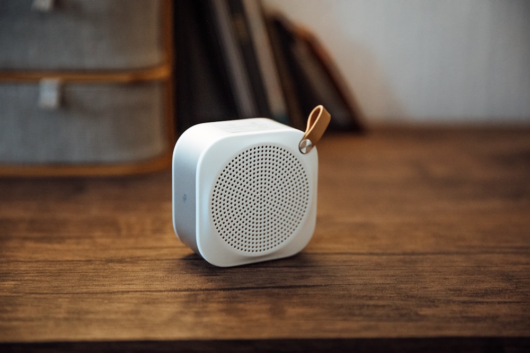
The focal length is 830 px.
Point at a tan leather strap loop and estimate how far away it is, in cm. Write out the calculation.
Pixel: (315, 128)
Endpoints: (303, 153), (324, 107)
Apparent size = √((324 - 303)² + (153 - 107)²) = 51 px
Physical size ≈ 3.3 cm
Distance = focal length · physical size / apparent size = 830 · 3.3 / 51 = 53.7 cm
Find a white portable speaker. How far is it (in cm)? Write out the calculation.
Pixel: (247, 188)
Endpoints: (183, 242), (328, 118)
Apparent size = √((328 - 183)² + (242 - 118)²) = 191 px
Physical size ≈ 12.3 cm
Distance = focal length · physical size / apparent size = 830 · 12.3 / 191 = 53.5 cm
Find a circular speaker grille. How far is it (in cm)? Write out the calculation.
Pixel: (259, 199)
Endpoints: (235, 247), (284, 148)
Apparent size = √((284 - 235)² + (247 - 148)²) = 110 px
Physical size ≈ 7.2 cm
Distance = focal length · physical size / apparent size = 830 · 7.2 / 110 = 54.3 cm
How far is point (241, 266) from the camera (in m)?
0.552
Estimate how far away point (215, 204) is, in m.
0.524
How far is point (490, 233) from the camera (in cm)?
62.9
